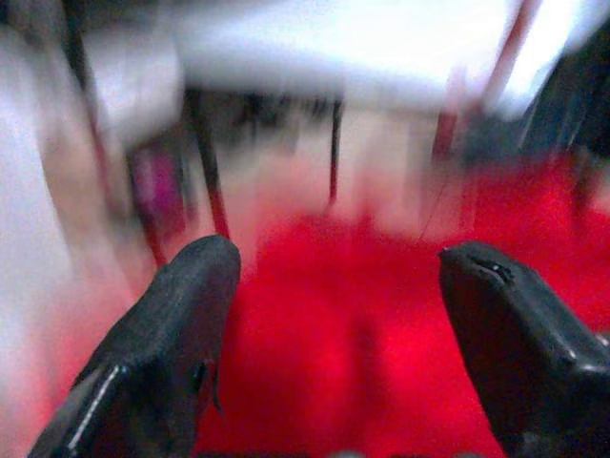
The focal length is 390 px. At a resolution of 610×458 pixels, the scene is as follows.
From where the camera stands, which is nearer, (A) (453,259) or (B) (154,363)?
(B) (154,363)

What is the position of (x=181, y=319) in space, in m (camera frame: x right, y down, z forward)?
(-0.021, 0.014, 0.064)

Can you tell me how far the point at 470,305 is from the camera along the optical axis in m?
0.084

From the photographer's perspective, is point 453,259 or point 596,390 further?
point 453,259

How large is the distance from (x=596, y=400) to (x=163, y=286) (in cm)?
7.3

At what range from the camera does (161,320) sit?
62mm

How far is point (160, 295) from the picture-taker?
0.222ft

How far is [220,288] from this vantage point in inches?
3.36

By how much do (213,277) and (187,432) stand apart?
2.9cm

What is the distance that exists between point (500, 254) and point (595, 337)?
25 mm

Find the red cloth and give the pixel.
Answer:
[353,354]

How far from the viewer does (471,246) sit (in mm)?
89

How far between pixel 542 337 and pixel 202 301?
2.31 inches

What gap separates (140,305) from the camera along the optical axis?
6.6 centimetres

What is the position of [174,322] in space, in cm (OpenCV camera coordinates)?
(-2.1, 1.4, 6.2)

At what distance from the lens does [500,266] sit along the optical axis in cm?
7.6

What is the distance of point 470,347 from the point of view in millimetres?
86
